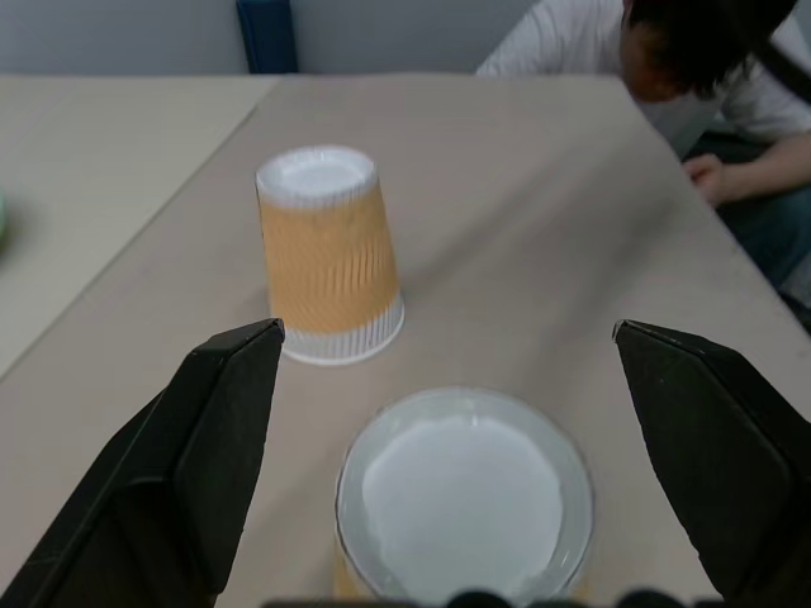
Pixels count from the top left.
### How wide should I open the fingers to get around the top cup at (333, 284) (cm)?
5.5 cm

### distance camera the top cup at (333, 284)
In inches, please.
8.5 in

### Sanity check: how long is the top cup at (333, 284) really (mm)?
103 mm

